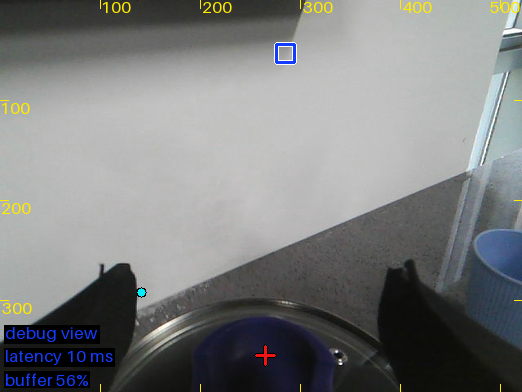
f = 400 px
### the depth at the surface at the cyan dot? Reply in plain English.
43.7 centimetres or so.

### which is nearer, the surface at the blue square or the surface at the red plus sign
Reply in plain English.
The surface at the red plus sign, I think.

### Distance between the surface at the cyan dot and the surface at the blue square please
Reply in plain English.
About 29.7 centimetres.

